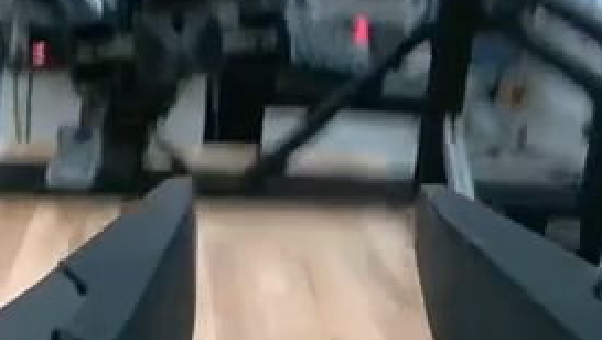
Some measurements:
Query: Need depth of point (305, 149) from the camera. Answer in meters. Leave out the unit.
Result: 0.895
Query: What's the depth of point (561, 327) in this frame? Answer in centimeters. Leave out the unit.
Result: 6.9
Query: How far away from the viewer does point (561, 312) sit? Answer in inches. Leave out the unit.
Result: 2.8
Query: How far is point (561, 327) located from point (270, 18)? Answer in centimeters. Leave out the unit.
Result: 58.8
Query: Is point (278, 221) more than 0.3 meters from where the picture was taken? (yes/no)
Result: Yes.
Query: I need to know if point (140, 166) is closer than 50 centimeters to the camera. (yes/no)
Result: No.
